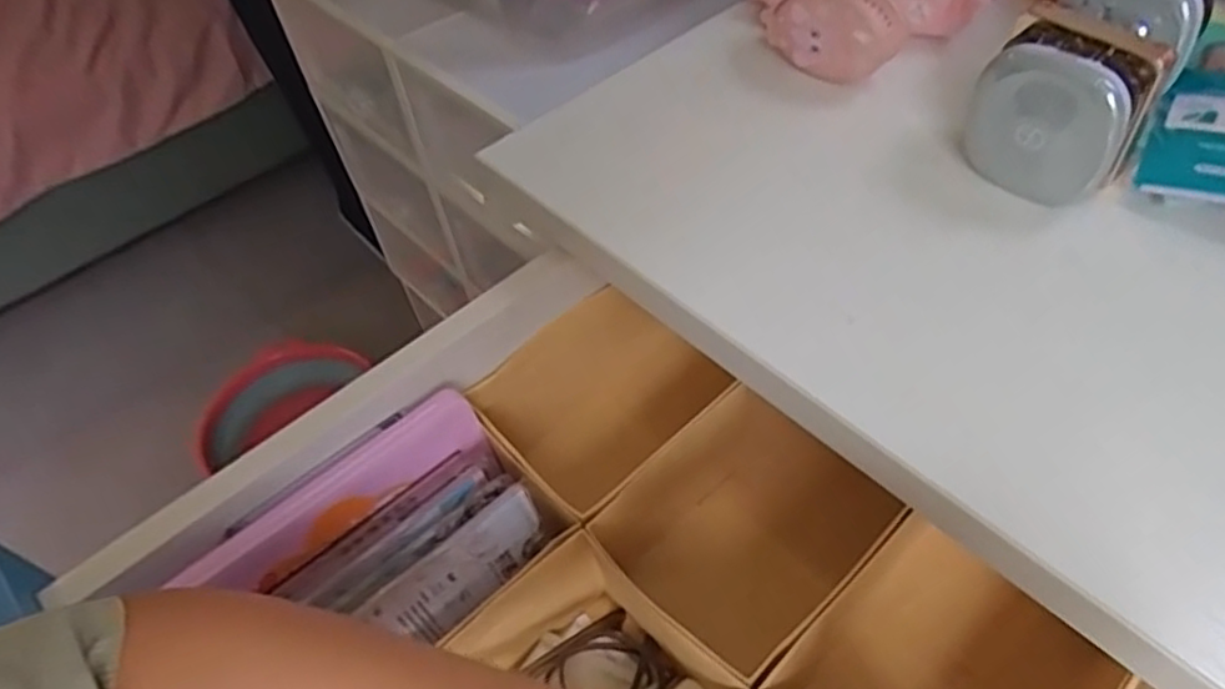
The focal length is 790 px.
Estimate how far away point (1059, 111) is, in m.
0.37
